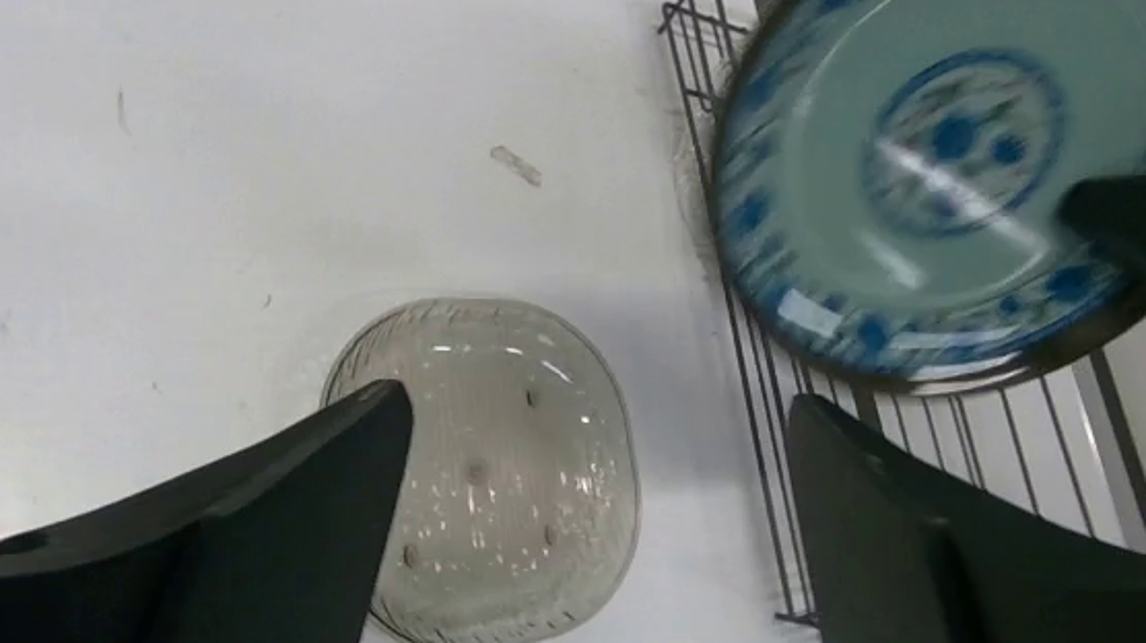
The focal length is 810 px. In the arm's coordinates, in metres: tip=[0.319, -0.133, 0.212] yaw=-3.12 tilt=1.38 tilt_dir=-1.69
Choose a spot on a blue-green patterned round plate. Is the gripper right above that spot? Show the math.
Blue-green patterned round plate: pixel (1031, 27)
Where the gripper would land: (282, 545)
Offset right in the image ≈ 0.084 m
Offset up in the image ≈ 0.098 m
Image right, in the arm's axes = (cos(yaw), sin(yaw)) = (cos(-3.12), sin(-3.12)) = (-1.000, -0.022)
Image up, in the arm's axes = (-sin(yaw), cos(yaw)) = (0.022, -1.000)
Move = offset right × image right + offset up × image up = 0.084 × (-1.000, -0.022) + 0.098 × (0.022, -1.000) = (-0.082, -0.100) m
Target = tip + move = (0.319, -0.133) + (-0.082, -0.100) = (0.237, -0.233) m
Length of the move = √((-0.082)² + (-0.100)²) = 0.129 m
Lined up (within 0.02 m)? 0.129 ≥ 0.02, so no
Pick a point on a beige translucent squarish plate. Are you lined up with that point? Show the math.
Beige translucent squarish plate: pixel (518, 508)
Where the gripper would land: (282, 545)
Offset right in the image ≈ 0.096 m
Offset up in the image ≈ 0.027 m
Image right, in the arm's axes = (cos(yaw), sin(yaw)) = (cos(-3.12), sin(-3.12)) = (-1.000, -0.022)
Image up, in the arm's axes = (-sin(yaw), cos(yaw)) = (0.022, -1.000)
Move = offset right × image right + offset up × image up = 0.096 × (-1.000, -0.022) + 0.027 × (0.022, -1.000) = (-0.095, -0.029) m
Target = tip + move = (0.319, -0.133) + (-0.095, -0.029) = (0.224, -0.162) m
Length of the move = √((-0.095)² + (-0.029)²) = 0.099 m
Lined up (within 0.02 m)? 0.099 ≥ 0.02, so no
